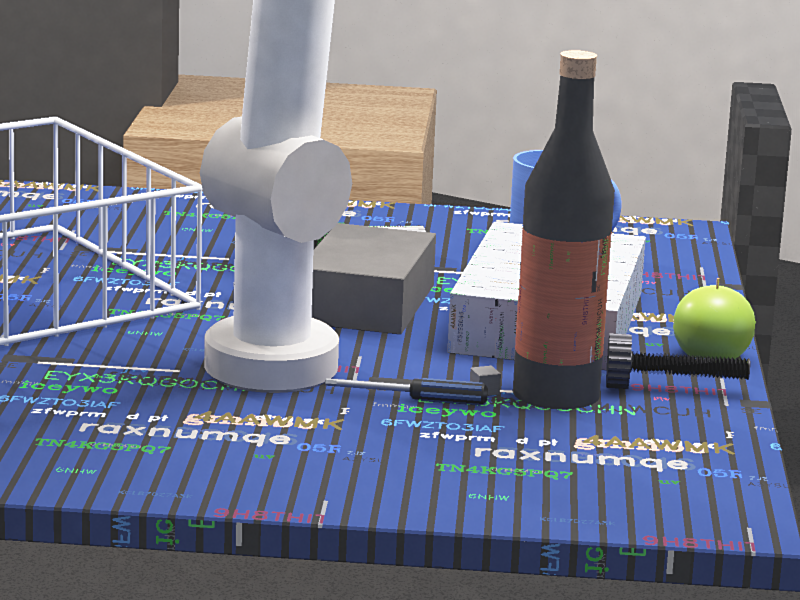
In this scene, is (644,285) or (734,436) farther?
(644,285)

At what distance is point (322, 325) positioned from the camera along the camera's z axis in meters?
2.085

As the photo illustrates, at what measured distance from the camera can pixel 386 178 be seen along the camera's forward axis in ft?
12.132

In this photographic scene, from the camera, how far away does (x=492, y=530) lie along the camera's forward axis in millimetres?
1769

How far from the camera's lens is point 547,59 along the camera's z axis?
17.502 feet

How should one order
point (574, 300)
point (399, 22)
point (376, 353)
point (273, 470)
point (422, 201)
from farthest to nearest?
point (399, 22) > point (422, 201) > point (376, 353) > point (574, 300) > point (273, 470)

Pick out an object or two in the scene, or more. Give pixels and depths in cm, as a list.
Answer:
- bolt (661, 363): 205.2 cm
- bottle (565, 254): 196.6 cm

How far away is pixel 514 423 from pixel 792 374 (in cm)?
260.2

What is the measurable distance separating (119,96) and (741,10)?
1.726 metres

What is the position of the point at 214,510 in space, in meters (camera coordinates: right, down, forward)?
(-0.141, 0.160, 1.783)

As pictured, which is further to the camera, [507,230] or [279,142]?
[507,230]

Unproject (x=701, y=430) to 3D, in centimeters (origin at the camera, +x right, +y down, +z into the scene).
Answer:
(25.4, 11.0, 197.8)

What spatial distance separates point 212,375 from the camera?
2040 millimetres

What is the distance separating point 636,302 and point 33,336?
58.1 cm

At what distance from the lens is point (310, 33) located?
76.89 inches

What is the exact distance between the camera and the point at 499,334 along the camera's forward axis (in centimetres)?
211.6

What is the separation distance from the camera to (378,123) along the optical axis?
3.826 m

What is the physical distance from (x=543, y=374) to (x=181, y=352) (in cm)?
33.4
